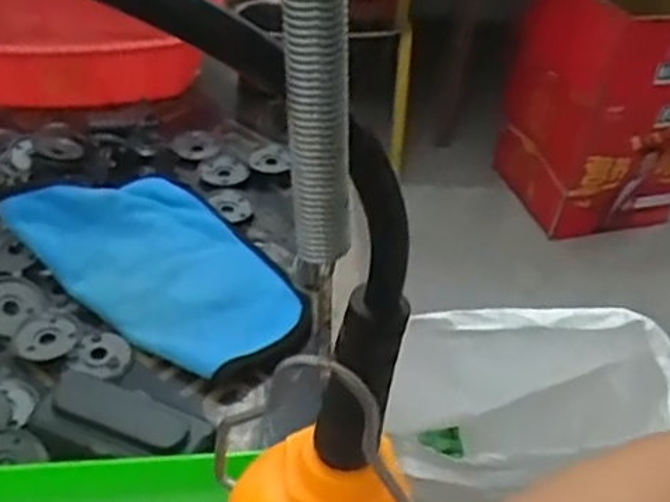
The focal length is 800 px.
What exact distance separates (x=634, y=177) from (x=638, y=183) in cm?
3.9

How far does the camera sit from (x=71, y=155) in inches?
25.70

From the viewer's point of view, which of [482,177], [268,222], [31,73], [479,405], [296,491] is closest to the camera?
[296,491]

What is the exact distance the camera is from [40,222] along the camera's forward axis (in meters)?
0.546

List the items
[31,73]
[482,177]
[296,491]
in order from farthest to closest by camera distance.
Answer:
1. [482,177]
2. [31,73]
3. [296,491]

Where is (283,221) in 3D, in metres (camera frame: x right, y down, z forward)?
(-0.041, -0.023, 0.633)

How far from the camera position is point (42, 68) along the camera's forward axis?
2.360 feet

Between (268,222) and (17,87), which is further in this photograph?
(17,87)

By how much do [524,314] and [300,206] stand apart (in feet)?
0.789

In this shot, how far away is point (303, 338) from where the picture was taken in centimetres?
53.8

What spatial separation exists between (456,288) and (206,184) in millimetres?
1357

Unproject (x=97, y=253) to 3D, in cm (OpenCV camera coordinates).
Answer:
(-16.7, 0.2, 55.9)

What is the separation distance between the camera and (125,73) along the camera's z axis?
2.364 feet

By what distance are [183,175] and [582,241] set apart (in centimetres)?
163.0

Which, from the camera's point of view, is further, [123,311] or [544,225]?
[544,225]

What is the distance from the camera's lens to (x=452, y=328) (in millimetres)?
753

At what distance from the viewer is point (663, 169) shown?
212.2 centimetres

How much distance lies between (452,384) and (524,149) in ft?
4.901

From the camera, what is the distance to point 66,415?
0.465 metres

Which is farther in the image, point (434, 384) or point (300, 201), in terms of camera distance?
point (434, 384)

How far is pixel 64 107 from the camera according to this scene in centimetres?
74.6

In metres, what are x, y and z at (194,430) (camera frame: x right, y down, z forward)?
(-0.080, 0.103, 0.452)

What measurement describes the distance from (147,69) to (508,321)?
0.403 m
